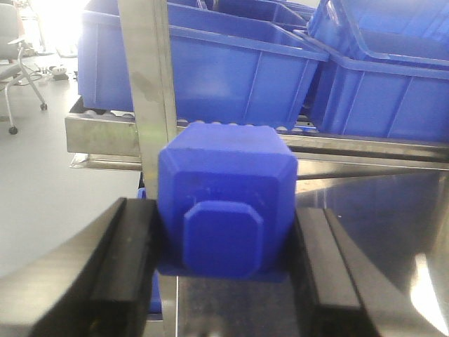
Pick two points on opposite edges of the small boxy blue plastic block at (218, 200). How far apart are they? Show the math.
True span: about 4.0 cm
Edges: (158, 198), (294, 204)
Apparent span = sqrt((294 - 158)^2 + (204 - 198)^2) = 136 px
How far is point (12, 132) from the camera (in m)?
2.614
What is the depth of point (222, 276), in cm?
9.8
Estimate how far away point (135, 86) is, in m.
0.526
